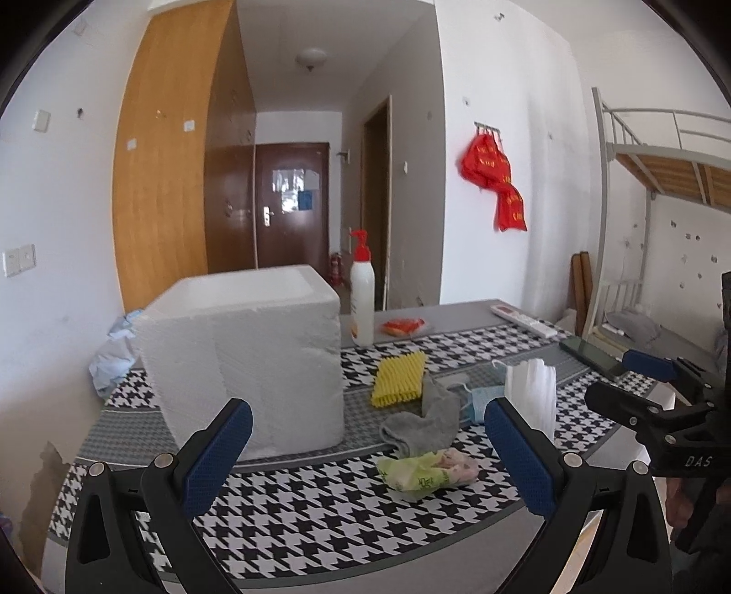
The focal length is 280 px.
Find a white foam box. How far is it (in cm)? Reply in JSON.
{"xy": [257, 337], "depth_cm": 20.3}
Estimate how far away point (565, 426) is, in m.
0.270
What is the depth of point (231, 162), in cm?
173.5
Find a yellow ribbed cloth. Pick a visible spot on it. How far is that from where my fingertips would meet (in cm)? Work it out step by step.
Where the fingertips would meet: at (366, 391), depth ≈ 13.1 cm
Yellow ribbed cloth: at (399, 376), depth ≈ 35.5 cm
Ahead = object depth - fingertip depth = 35.5 - 13.1 = 22.4 cm
Right of the fingertips ≈ 4.2 cm
Down from the fingertips ≈ 4.0 cm
Distance = √(ahead² + right² + down²) = √(22.4² + 4.2² + 4.0²) = 23.1 cm
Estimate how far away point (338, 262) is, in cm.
374.6
